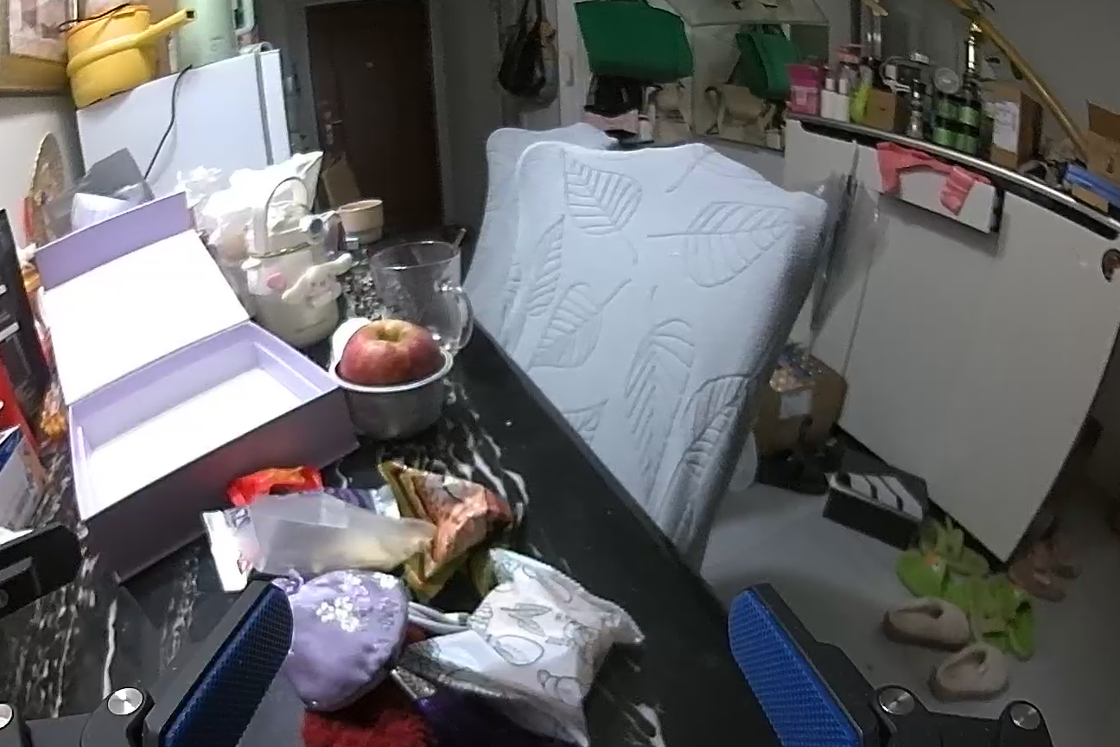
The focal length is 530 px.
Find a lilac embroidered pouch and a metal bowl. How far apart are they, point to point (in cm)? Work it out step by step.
Lilac embroidered pouch: at (350, 630), depth ~ 19.0 cm
Metal bowl: at (396, 412), depth ~ 39.0 cm
Difference in the image plane ~ 9.3 cm
Depth difference = 39.0 - 19.0 = 20.0 cm
Distance = sqrt(difference in the image plane**2 + depth difference**2) = sqrt(9.3**2 + 20.0**2) = 22.1 cm
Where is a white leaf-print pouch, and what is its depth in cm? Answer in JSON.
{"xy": [549, 635], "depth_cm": 21.5}
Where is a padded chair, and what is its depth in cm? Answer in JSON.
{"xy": [635, 323], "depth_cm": 52.3}
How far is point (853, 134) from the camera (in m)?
1.145
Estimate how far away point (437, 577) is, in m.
0.261
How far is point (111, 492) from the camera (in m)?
0.367
